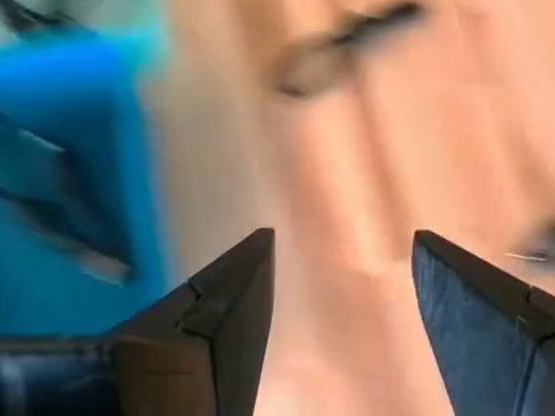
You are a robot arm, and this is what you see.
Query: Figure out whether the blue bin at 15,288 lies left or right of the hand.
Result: left
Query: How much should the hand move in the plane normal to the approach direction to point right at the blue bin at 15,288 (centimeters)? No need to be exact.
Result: left by 20 centimeters and down by 10 centimeters
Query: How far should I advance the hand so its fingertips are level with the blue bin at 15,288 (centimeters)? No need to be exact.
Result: 14 centimeters
